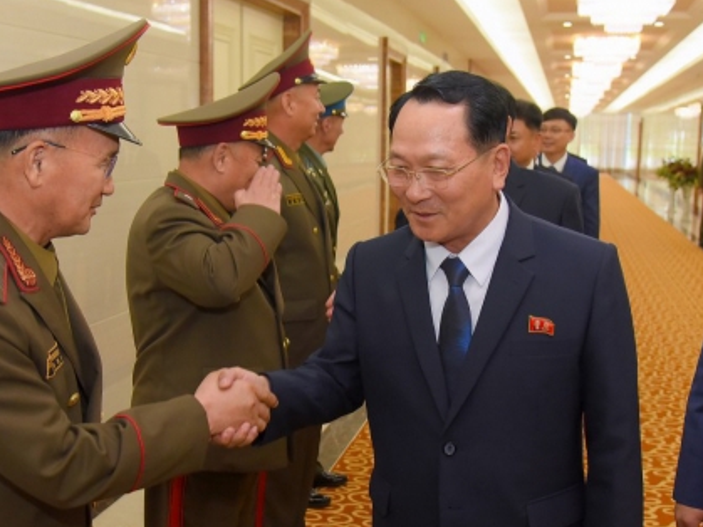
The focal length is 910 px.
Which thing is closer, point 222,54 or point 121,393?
point 121,393

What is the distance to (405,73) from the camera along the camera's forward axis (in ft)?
38.5

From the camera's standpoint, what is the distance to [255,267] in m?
2.46

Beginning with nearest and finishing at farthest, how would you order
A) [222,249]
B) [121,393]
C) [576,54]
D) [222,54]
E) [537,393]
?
1. [537,393]
2. [222,249]
3. [121,393]
4. [222,54]
5. [576,54]

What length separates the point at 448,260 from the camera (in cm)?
178

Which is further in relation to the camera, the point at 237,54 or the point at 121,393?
the point at 237,54

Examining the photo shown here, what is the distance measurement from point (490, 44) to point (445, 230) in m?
15.2

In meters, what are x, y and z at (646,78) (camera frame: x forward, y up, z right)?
(25.62, 5.20, 8.29)

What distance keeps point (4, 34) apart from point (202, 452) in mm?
2184

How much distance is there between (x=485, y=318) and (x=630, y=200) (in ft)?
78.6

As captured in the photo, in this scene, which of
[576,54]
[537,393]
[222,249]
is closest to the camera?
[537,393]

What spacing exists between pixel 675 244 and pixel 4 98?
44.9 ft

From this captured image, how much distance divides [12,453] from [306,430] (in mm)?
1987

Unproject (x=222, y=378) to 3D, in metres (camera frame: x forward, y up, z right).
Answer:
(1.97, -0.25, -0.28)

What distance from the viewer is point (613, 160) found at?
151ft

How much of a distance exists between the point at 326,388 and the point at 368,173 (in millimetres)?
7969

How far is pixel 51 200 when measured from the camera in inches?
66.9

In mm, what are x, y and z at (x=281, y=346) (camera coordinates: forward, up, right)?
(2749, -251, -213)

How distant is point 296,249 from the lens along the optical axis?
11.4ft

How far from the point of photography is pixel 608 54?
52.7 feet

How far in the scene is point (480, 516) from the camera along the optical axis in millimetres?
1686

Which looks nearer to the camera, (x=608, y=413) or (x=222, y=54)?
(x=608, y=413)

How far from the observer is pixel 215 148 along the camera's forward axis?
2.63m
